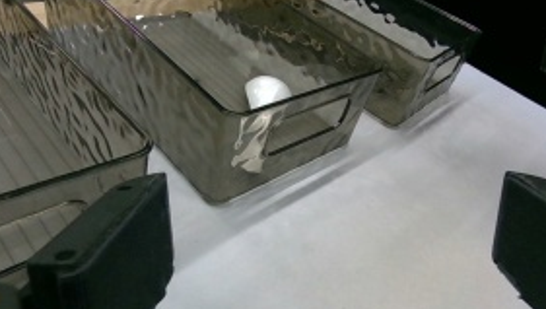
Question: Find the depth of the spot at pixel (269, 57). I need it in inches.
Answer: Maybe 16.3 in.

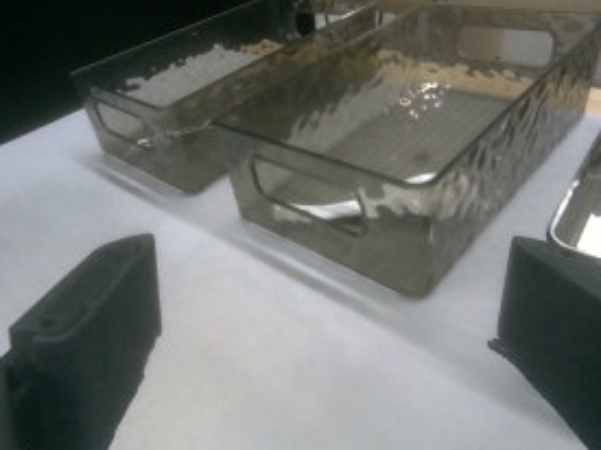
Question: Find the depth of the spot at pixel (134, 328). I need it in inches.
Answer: Maybe 2.8 in.

